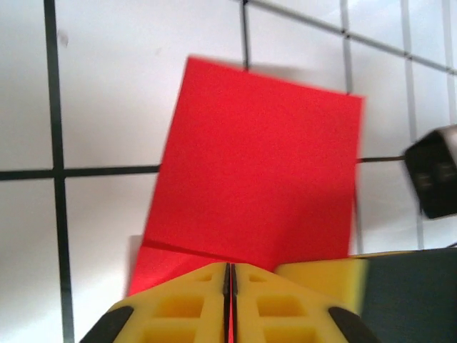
Query: How far should the end effector advance along its axis to be level with the red paper near <254, 189>?
A: 1 cm
B: 3 cm
C: 6 cm
D: 12 cm
Result: C
Query: Test item: indicate whether the red paper near <254, 189> is located left or right of the gripper.
A: right
B: left
Result: A
